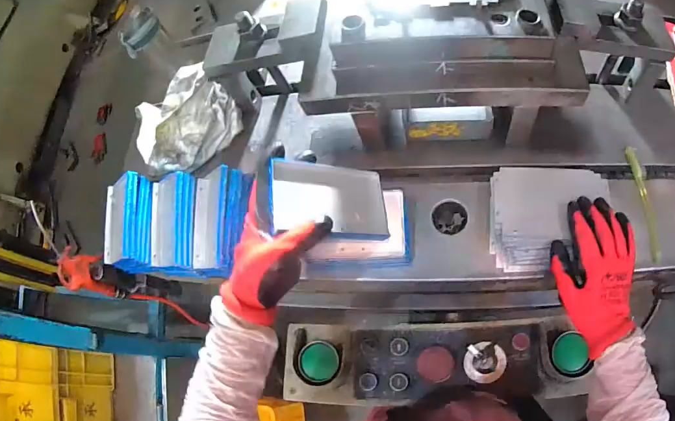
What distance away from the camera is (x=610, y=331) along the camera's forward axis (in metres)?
0.337

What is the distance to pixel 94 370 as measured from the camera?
0.690m

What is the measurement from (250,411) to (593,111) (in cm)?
59.9

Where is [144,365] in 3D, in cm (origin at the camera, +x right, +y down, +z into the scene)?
(-42.4, 33.1, 74.2)

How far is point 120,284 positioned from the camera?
63.4 centimetres

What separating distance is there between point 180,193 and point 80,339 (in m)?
0.318

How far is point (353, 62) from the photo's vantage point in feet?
1.306

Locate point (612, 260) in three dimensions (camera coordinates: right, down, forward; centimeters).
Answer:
(28.8, 5.5, 34.6)

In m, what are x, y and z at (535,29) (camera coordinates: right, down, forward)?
(0.191, -0.181, 0.329)

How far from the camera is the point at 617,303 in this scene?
1.113ft

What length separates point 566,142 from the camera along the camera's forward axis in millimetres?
483

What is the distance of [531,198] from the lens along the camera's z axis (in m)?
0.431

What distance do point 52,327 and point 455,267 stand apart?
63.9cm

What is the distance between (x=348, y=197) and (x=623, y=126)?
0.419 meters

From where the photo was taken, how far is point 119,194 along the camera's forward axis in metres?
0.554

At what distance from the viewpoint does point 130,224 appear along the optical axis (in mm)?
510
